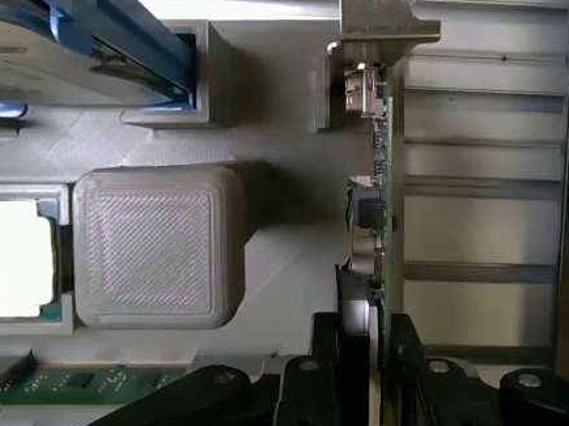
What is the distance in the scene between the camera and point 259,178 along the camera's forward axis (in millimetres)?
224

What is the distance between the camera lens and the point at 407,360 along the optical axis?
11.5 cm

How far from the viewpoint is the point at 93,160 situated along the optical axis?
234 millimetres

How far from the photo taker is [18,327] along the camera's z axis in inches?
9.12

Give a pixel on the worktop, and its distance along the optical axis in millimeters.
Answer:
(479, 234), 234 millimeters

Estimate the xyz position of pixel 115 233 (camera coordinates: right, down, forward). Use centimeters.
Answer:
(-2.9, 0.3, 9.1)

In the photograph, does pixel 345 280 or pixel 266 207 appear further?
pixel 266 207

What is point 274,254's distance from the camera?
0.766ft

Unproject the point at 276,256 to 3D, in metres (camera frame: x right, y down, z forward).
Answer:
(-0.003, 0.019, 0.233)

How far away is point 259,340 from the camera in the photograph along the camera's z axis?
237 millimetres

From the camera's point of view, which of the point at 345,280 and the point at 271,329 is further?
the point at 271,329

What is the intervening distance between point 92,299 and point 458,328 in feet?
0.622

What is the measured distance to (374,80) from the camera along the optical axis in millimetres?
142

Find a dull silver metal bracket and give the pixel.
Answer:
[387,12]

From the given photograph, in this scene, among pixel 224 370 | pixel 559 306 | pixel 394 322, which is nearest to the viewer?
pixel 224 370

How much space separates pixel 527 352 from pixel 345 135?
133mm

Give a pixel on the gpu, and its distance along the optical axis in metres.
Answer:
[381,195], 0.154 metres

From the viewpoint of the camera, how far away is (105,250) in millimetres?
91

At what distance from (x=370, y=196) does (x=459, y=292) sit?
4.19 inches

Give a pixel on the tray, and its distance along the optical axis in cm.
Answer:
(276, 116), 22.7 cm
